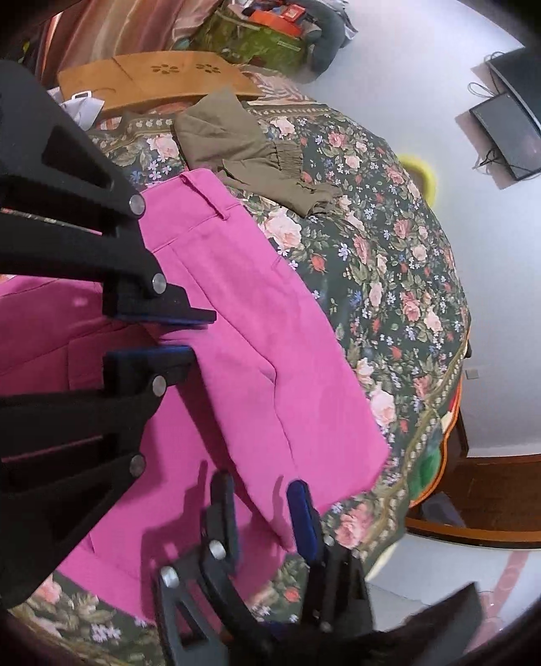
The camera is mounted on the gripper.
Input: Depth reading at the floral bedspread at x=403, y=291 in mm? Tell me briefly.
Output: 426 mm.
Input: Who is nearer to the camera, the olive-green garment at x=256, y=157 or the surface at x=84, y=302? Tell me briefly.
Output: The surface at x=84, y=302, by the look of it.
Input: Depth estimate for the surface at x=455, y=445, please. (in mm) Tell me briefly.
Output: Around 1594 mm.
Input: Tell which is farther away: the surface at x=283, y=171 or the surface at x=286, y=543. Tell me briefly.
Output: The more distant is the surface at x=283, y=171.
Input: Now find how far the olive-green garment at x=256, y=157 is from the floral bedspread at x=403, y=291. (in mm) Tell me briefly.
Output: I get 354 mm.
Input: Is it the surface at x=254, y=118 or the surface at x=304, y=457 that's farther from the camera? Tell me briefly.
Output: I'd go with the surface at x=254, y=118.
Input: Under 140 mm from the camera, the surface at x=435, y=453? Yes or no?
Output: No
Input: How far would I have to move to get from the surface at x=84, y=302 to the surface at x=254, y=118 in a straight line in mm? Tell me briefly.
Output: About 465 mm apart.
